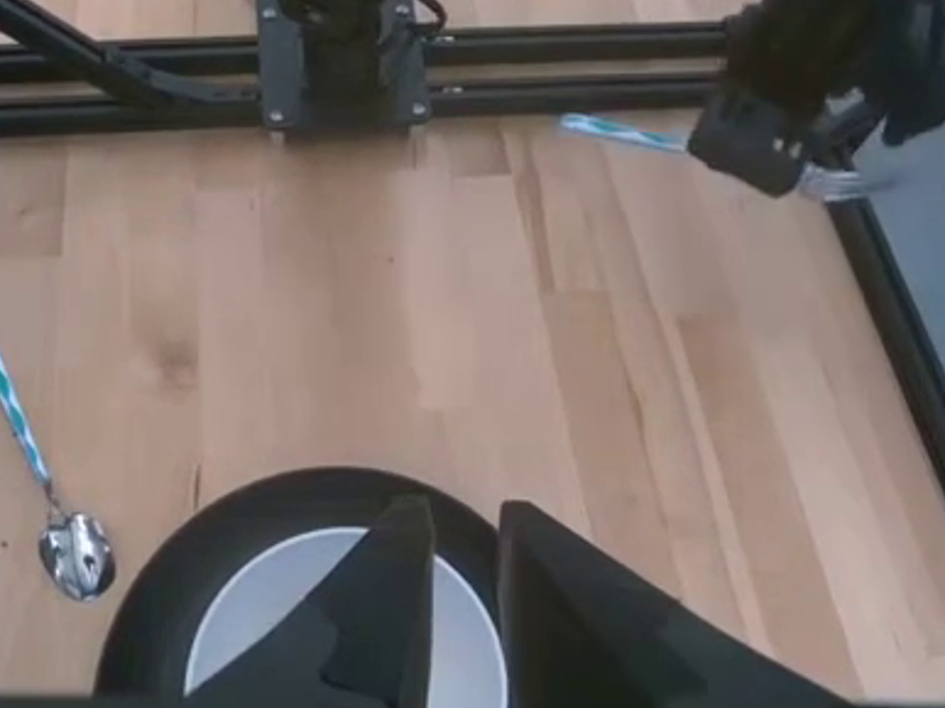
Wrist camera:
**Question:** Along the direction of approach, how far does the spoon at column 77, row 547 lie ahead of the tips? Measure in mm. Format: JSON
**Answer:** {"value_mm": 313}

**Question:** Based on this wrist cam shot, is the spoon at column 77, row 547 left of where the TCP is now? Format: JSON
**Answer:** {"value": true}

